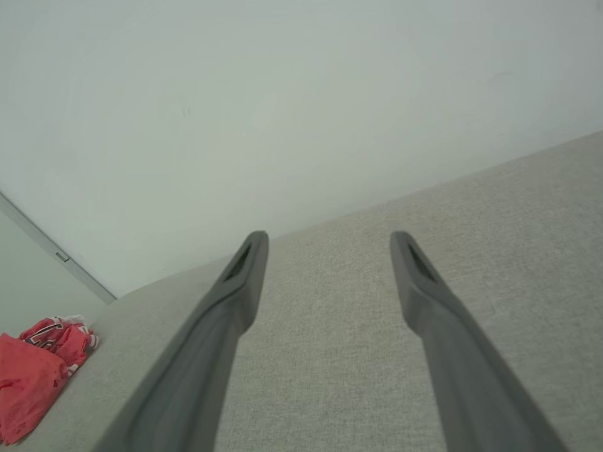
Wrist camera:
<question>Going by depth from the camera, is the spot at pixel column 416, row 351 the nearer one relative to the garment at column 27, row 377? True or false?</question>
<answer>True.</answer>
<question>From this vantage point, how far off is the spot at pixel column 16, row 344 in centimetres? A rough figure will do. Digits only.</question>
<answer>50</answer>
<question>what depth is the spot at pixel column 513, row 203 at
(Unit: centimetres) A rough figure will do. Digits only.</question>
<answer>30</answer>
